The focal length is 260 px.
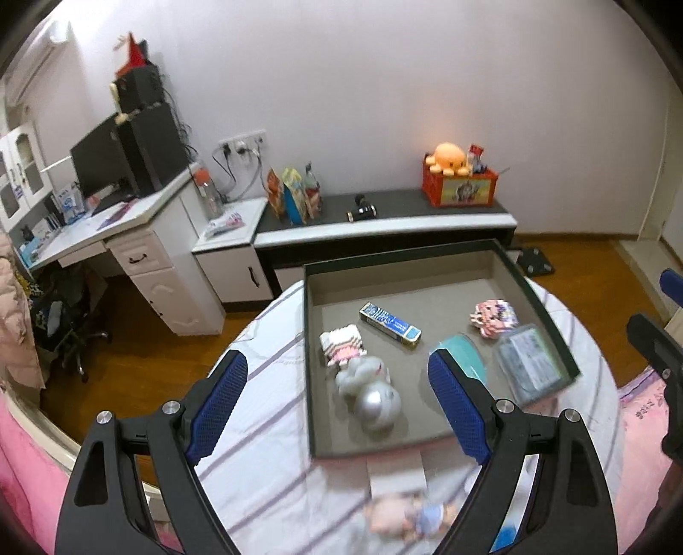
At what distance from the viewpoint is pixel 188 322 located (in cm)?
116.2

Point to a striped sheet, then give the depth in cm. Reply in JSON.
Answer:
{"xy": [273, 469], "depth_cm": 20.8}

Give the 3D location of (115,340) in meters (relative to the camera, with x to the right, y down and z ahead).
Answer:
(-1.469, 0.394, 1.270)

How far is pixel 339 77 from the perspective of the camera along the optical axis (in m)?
0.885

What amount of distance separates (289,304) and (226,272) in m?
0.878

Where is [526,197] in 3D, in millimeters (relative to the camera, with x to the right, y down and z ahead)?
(1177, -517, 1245)

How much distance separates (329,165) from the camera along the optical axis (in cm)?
118.0

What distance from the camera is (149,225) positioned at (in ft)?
2.535

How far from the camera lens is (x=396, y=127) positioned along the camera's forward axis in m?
1.043

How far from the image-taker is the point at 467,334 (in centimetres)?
29.2

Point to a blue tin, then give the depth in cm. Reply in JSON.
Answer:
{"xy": [391, 324], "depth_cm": 30.0}

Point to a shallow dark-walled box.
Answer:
(311, 324)

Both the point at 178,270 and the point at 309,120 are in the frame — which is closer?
the point at 178,270

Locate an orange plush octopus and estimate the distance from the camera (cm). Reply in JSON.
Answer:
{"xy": [450, 157], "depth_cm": 95.1}

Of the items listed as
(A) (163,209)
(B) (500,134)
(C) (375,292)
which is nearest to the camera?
(C) (375,292)

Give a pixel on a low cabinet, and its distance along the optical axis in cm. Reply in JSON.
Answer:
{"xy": [384, 224], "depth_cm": 103.4}

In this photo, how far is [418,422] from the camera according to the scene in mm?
228

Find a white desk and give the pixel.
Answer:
[84,234]

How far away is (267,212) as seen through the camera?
1.216 m

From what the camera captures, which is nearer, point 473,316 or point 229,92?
point 473,316

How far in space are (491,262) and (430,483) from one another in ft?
1.002

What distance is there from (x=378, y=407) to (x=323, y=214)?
1.020 metres

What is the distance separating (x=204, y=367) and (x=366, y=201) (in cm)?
109.0
